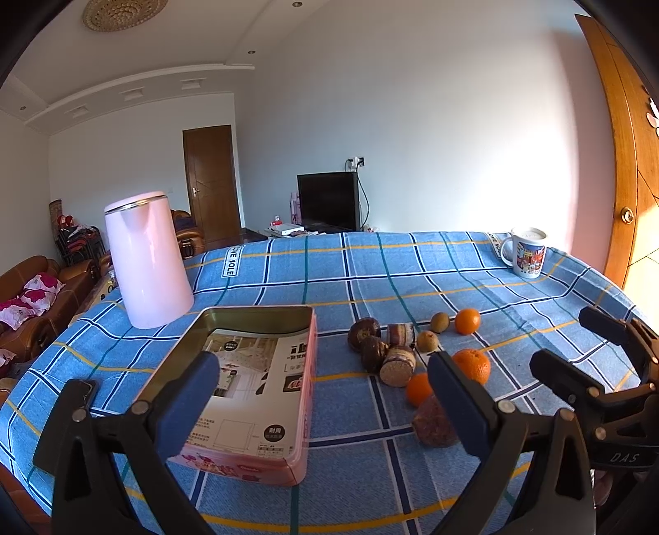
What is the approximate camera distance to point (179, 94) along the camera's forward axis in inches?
109.08

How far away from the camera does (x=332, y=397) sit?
224mm

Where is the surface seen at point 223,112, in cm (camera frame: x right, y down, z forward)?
(-174.0, -296.0, 342.7)

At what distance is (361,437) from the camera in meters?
0.178

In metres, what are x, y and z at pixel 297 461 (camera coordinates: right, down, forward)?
(-0.016, 0.116, 0.132)

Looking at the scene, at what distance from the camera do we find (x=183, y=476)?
0.444 feet

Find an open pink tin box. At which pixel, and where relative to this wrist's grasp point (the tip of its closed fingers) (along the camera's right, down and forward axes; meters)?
(247, 383), offset (-0.079, 0.073, 0.114)

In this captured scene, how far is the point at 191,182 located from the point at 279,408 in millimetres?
4396

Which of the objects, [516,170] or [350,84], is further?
[350,84]

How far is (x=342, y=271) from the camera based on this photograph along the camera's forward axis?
478 millimetres

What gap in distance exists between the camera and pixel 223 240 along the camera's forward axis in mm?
4214

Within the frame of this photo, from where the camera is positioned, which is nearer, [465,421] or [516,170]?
[465,421]

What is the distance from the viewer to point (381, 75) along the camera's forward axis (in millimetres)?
1242

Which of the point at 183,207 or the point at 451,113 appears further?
the point at 183,207

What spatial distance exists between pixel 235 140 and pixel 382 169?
342.0 centimetres

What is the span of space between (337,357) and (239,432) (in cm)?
13.9

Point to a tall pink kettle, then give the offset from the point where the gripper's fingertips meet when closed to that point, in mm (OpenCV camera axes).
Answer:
(146, 259), offset (-272, -68, 190)

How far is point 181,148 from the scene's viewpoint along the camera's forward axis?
10.666 feet

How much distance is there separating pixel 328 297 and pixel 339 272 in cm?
7.9
